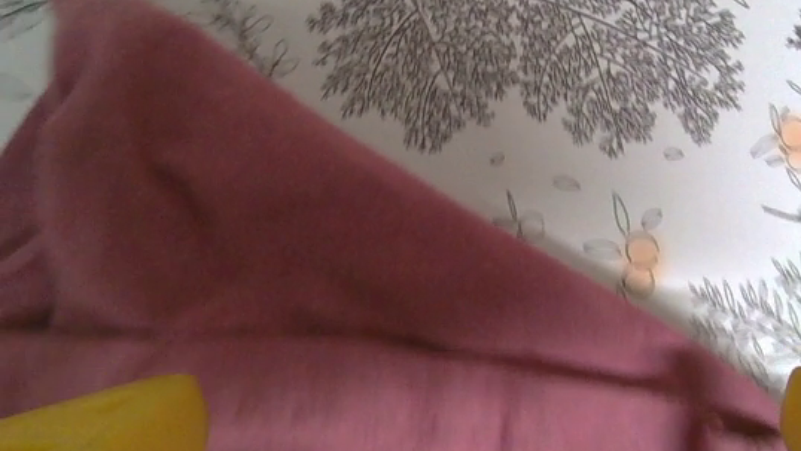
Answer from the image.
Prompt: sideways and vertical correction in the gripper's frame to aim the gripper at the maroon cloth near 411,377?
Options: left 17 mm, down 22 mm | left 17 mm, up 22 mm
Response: left 17 mm, down 22 mm

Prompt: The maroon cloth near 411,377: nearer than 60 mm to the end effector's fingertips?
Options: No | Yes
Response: Yes

